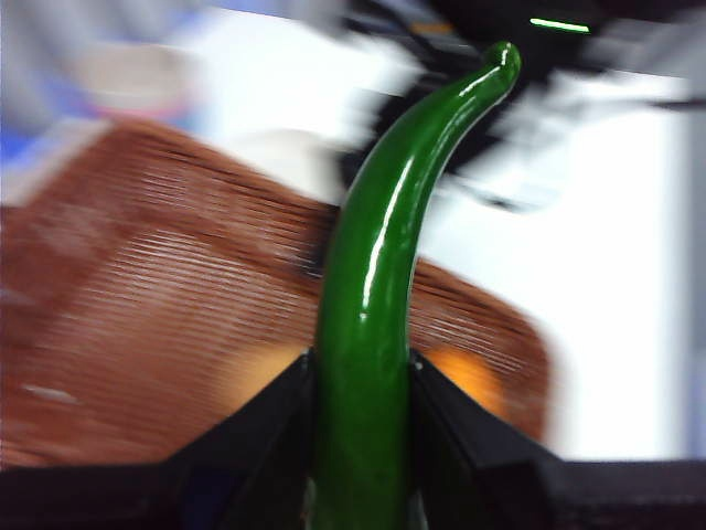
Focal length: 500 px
What depth does the camera see the glossy green cucumber seen at (380, 287) at? Answer in a sentence. The z-distance from the camera to the glossy green cucumber seen at (380, 287) is 11.4 cm.
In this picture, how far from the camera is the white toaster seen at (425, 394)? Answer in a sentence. I can't find the white toaster in this picture.
Depth of the basket seen at (164, 299) from the viewer? Answer in a sentence. From the look of it, the basket seen at (164, 299) is 37.9 cm from the camera.
Give me the depth of the spot at pixel (528, 257). Answer in a sentence. Looking through the camera, the spot at pixel (528, 257) is about 52.4 cm away.
